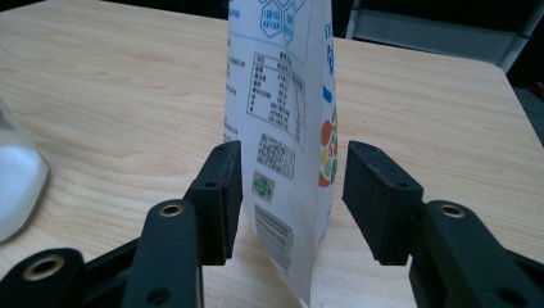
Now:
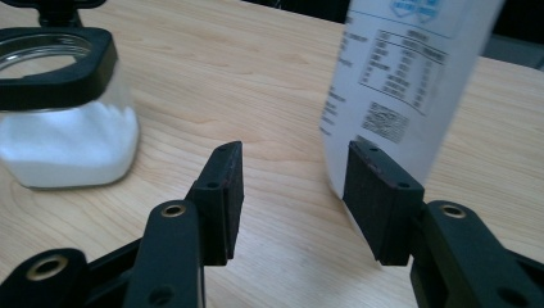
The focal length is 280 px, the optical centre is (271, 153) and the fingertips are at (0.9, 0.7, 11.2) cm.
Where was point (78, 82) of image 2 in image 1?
out of view
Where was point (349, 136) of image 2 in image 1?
[249, 171]
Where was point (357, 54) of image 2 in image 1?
[240, 80]
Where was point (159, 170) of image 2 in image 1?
[66, 218]
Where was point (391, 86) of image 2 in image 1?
[276, 116]
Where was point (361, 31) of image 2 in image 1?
[239, 54]
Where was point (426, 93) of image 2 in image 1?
[301, 124]
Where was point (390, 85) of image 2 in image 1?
[275, 114]
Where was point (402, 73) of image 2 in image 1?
[282, 101]
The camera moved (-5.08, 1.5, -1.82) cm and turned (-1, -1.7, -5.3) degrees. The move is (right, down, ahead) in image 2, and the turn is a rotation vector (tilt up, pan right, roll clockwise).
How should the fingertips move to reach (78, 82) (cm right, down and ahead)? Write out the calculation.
In image 1: out of view, so can't triangulate
Depth: about 13.9 cm
Right of the camera = (x - centre x) * depth / focal length = (78 - 271) * 13.9 / 280 = -9.6 cm
Down from the camera = (y - centre y) * depth / focal length = (82 - 153) * 13.9 / 280 = -3.5 cm
Offset = (right, down, depth) - fingertips = (-9.6, -3.5, 13.9) - (0.9, 0.7, 11.2) = (-10.5, -4.2, 2.7) cm
Would the fingertips close on that exact spot? no
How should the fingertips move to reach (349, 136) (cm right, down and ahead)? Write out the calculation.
In image 1: (249, 171)
Lens distortion: small
With the camera's turn undone = (249, 171) rotated by (1, 1.7, 5.3) degrees = (256, 164)
Disparity in x = 256 - 349 = -93 px
Pixels from centre = 256 - 271 = -15 px
Depth = (focal length * move right - pixels from centre * move ahead) / disparity = (280 * (-5.08) - (-15) * (-1.82)) / (-93) = (-1422.4 - 27.3) / (-93) = -1449.7 / (-93) = 15.6 cm
Right of the camera = (x - centre x) * depth / focal length = (349 - 271) * 15.6 / 280 = 4.3 cm
Down from the camera = (y - centre y) * depth / focal length = (136 - 153) * 15.6 / 280 = -0.9 cm
Offset = (right, down, depth) - fingertips = (4.3, -0.9, 15.6) - (0.9, 0.7, 11.2) = (3.4, -1.6, 4.4) cm
Would the fingertips close on that exact spot? no
